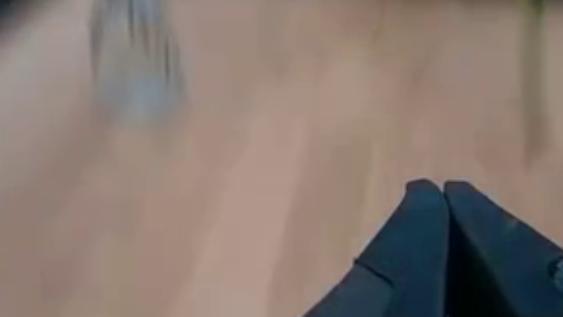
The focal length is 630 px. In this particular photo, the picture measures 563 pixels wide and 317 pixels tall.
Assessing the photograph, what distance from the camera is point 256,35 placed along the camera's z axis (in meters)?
0.62

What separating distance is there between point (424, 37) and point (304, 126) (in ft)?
0.64

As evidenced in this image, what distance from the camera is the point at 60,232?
42.2 centimetres

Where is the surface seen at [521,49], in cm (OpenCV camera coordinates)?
(24.1, -10.9, 59.5)

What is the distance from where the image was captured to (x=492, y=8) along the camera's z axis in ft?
2.18

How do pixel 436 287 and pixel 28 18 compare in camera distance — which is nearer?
pixel 436 287

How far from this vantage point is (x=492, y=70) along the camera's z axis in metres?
0.57

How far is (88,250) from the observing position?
411 mm

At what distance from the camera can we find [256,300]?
0.37 meters

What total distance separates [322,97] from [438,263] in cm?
47.0

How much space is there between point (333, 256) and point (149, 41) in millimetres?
220

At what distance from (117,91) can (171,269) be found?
0.18 metres

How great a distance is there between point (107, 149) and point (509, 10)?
0.45 metres

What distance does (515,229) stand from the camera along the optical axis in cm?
8.0

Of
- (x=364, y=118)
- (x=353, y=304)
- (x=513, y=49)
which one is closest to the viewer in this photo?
(x=353, y=304)

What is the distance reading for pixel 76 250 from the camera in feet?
1.35

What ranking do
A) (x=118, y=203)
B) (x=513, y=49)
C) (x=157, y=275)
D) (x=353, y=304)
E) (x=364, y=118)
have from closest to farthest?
(x=353, y=304) → (x=157, y=275) → (x=118, y=203) → (x=364, y=118) → (x=513, y=49)

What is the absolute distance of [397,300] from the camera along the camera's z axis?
0.215 ft

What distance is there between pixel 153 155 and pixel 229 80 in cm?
11.6

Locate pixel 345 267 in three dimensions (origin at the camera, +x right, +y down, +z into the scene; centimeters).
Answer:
(4.0, 6.7, 38.8)

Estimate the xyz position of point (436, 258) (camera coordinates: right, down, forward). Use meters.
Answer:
(0.019, 0.012, 0.075)

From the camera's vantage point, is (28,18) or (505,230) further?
(28,18)

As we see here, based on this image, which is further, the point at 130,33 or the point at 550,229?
the point at 130,33
